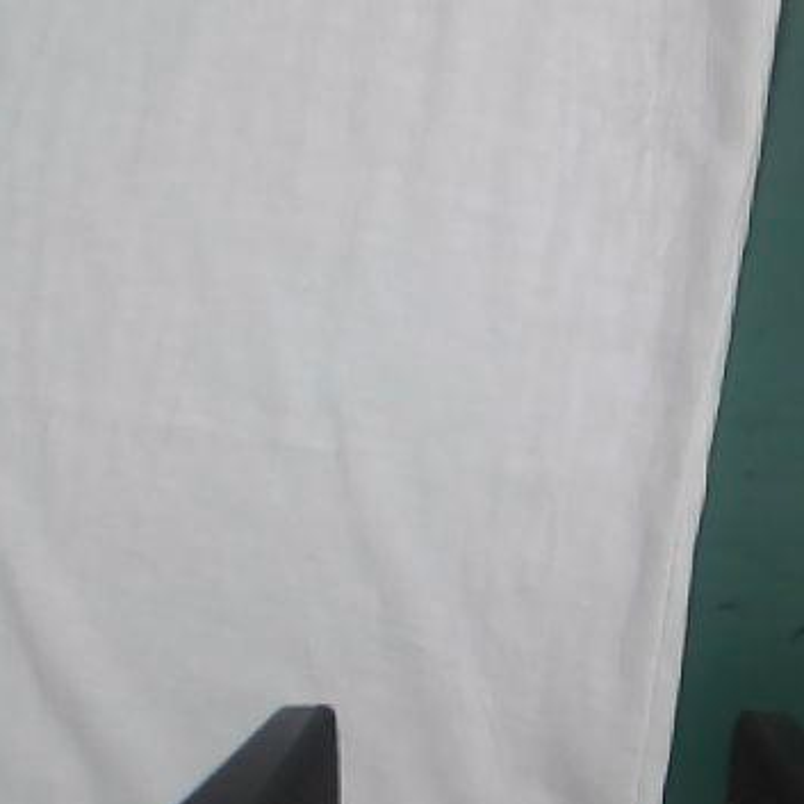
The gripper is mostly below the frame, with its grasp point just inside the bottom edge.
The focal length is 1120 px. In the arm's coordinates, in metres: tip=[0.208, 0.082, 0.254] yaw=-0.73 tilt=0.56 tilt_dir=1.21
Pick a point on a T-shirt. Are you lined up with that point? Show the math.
T-shirt: pixel (249, 342)
Spot straight below the gripper: (665, 725)
Gap right in the image ≈ -0.121 m
Gap up in the image ≈ 0.105 m
Image right, in the arm's axes = (cos(yaw), sin(yaw)) = (cos(-0.73), sin(-0.73)) = (0.745, -0.667)
Image up, in the arm's axes = (-sin(yaw), cos(yaw)) = (0.667, 0.745)
Move = gap right * image right + gap up * image up = -0.121 * (0.745, -0.667) + 0.105 * (0.667, 0.745) = (-0.020, 0.159) m
Goal = tip + move = (0.208, 0.082) + (-0.020, 0.159) = (0.188, 0.241) m
Length of the move = sqrt((-0.020)^2 + 0.159^2) = 0.160 m
Lined up (within 0.02 m)? 0.160 >= 0.02, so no
